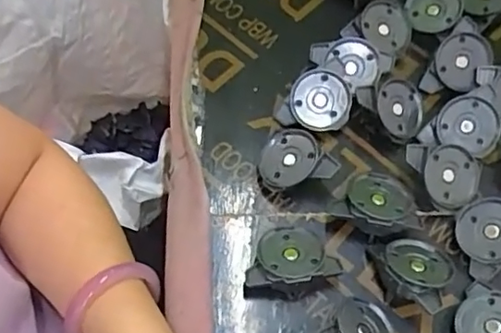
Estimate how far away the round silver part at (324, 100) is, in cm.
43.4
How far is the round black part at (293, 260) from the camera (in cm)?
37.7
